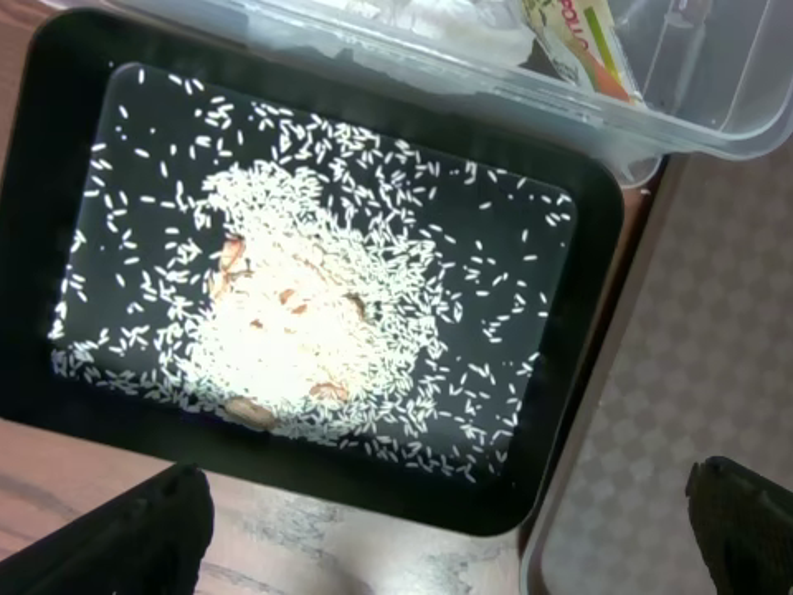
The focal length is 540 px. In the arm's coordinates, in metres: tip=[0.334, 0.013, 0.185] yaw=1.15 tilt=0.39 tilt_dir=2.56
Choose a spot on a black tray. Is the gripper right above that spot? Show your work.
Black tray: pixel (88, 42)
Spot straight below the gripper: (420, 335)
Offset right in the picture ≈ -0.154 m
Offset up in the picture ≈ 0.138 m
Picture right, in the arm's axes = (cos(yaw), sin(yaw)) = (cos(1.15), sin(1.15)) = (0.408, 0.913)
Picture up, in the arm's axes = (-sin(yaw), cos(yaw)) = (-0.913, 0.408)
Move = offset right × picture right + offset up × picture up = -0.154 × (0.408, 0.913) + 0.138 × (-0.913, 0.408) = (-0.189, -0.084) m
Goal = tip + move = (0.334, 0.013) + (-0.189, -0.084) = (0.145, -0.071) m
Length of the move = √((-0.189)² + (-0.084)²) = 0.207 m
Lined up (within 0.02 m)? 0.207 ≥ 0.02, so no
